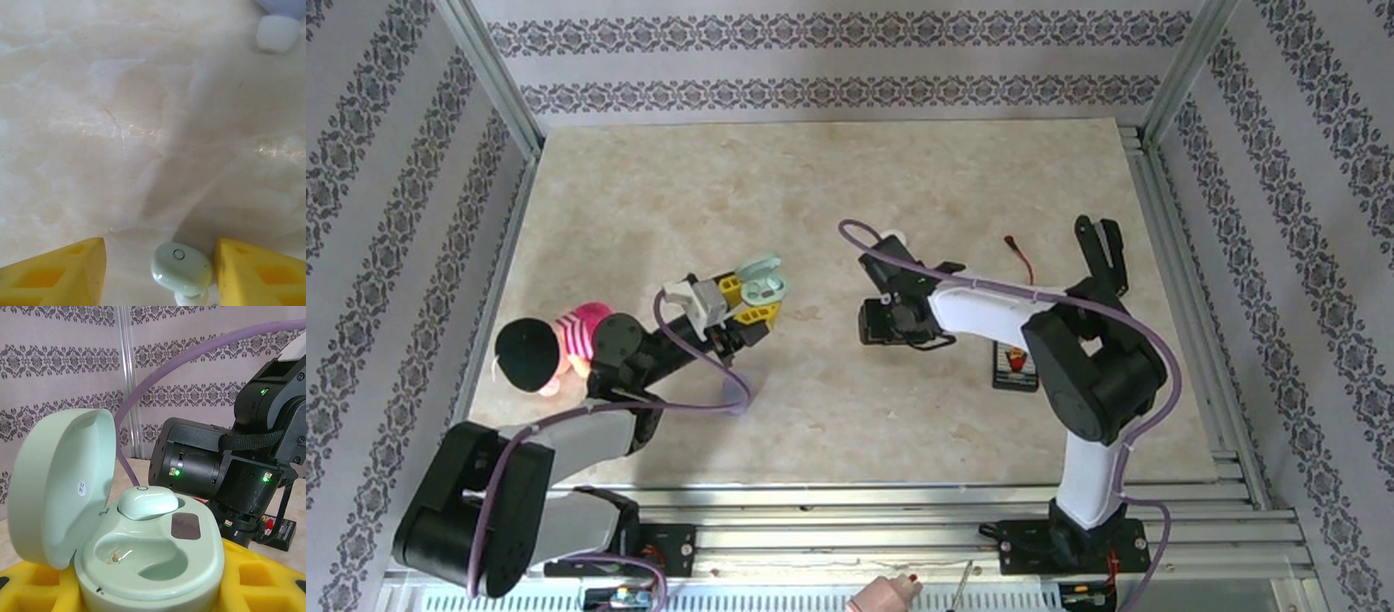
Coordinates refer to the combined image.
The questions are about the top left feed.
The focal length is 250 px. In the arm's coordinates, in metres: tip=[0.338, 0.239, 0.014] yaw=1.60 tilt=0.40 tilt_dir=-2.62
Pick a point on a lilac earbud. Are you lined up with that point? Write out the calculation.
Lilac earbud: at (281, 23)
Where the gripper would land: (160, 250)
Offset right in the picture ≈ 0.037 m
Offset up in the picture ≈ 0.076 m
Picture right, in the arm's axes = (cos(yaw), sin(yaw)) = (cos(1.60), sin(1.60)) = (-0.029, 1.000)
Picture up, in the arm's axes = (-sin(yaw), cos(yaw)) = (-1.000, -0.029)
Move = offset right · picture right + offset up · picture up = 0.037 · (-0.029, 1.000) + 0.076 · (-1.000, -0.029) = (-0.077, 0.035) m
Goal = tip + move = (0.338, 0.239) + (-0.077, 0.035) = (0.261, 0.274) m
Length of the move = √((-0.077)² + 0.035²) = 0.085 m
Lined up (within 0.02 m)? 0.085 ≥ 0.02, so no
